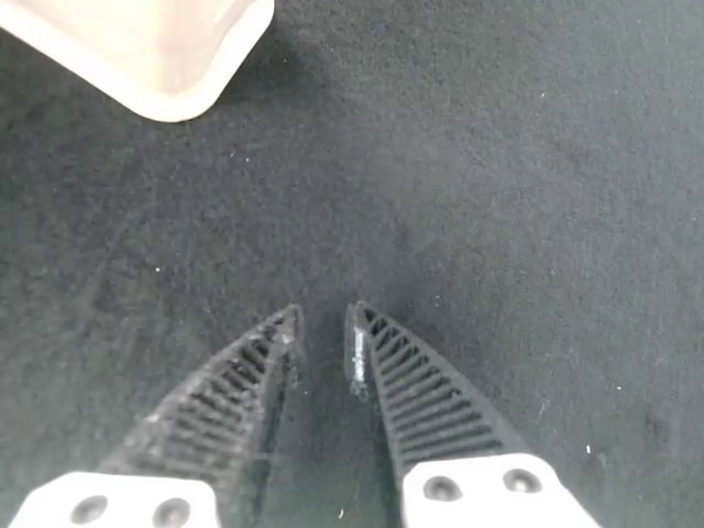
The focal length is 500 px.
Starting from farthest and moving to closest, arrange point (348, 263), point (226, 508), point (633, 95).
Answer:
point (633, 95)
point (348, 263)
point (226, 508)

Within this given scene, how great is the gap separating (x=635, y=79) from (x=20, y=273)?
282 millimetres

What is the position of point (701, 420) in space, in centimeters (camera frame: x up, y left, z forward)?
(-7.5, -16.2, 22.7)

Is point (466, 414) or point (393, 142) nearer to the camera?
point (466, 414)

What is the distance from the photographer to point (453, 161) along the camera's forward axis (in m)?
0.203

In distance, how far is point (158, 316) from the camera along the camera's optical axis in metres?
0.151

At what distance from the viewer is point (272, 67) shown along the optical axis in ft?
0.595

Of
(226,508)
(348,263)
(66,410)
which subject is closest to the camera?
(226,508)

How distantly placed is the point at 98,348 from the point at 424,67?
0.524 ft

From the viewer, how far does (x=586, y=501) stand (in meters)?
0.194

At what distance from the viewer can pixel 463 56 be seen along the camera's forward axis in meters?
0.216

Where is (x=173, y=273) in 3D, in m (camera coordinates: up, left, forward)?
(-0.005, 0.053, 0.155)

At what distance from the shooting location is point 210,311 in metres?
0.157

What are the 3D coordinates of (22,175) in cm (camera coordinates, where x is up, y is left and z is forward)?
(2.3, 9.3, 14.5)

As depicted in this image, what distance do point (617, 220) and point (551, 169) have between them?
0.042 metres

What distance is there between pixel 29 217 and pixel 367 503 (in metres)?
0.135

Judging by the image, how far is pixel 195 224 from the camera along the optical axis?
0.525ft

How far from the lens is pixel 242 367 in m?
0.111

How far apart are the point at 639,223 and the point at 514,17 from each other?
0.113 metres

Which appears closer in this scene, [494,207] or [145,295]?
[145,295]

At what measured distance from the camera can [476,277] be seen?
0.644 feet

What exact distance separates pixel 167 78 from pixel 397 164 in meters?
0.086

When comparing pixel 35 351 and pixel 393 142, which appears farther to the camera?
pixel 393 142
